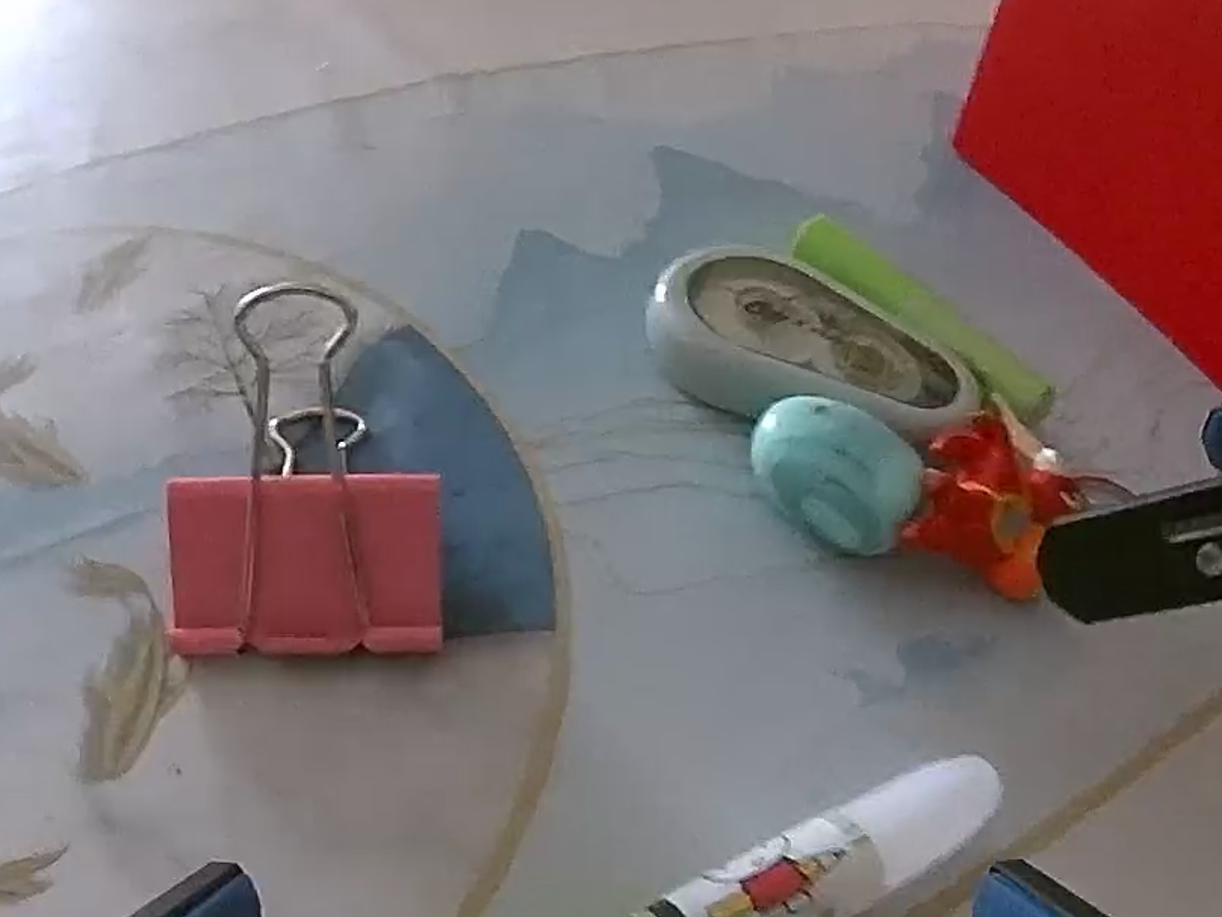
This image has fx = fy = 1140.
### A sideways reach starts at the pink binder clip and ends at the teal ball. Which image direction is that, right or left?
right

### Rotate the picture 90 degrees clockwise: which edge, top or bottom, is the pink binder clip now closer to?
top

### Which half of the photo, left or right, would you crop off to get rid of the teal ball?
right

